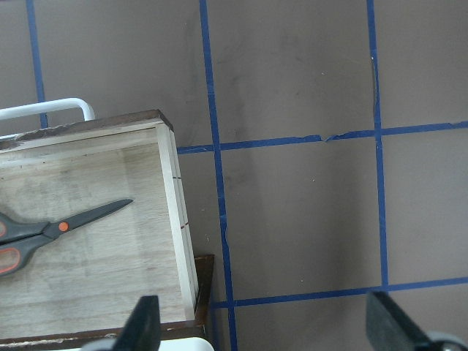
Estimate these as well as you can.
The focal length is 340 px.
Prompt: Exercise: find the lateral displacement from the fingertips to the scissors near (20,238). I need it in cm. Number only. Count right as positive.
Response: -25.4

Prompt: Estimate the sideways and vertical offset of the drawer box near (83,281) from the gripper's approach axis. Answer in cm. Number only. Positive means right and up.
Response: -18.5, -8.3

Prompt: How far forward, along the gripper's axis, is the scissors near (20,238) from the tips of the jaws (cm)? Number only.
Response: 21.6

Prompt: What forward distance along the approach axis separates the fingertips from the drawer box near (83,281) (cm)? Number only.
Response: 21.8

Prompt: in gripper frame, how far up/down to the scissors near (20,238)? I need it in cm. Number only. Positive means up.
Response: -3.1

